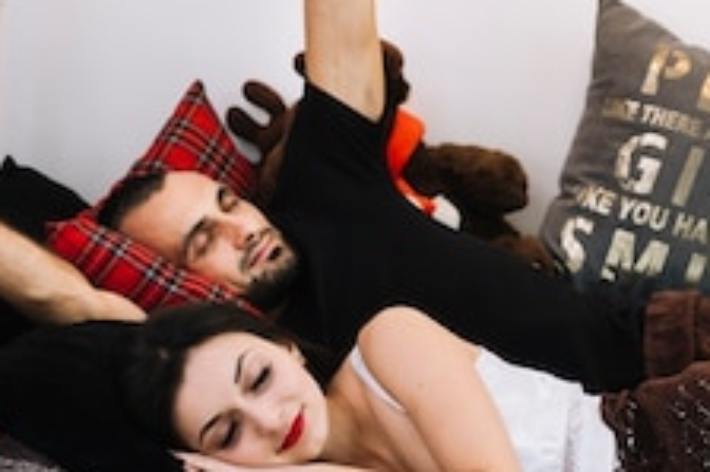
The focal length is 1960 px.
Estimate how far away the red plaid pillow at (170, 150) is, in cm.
234.0
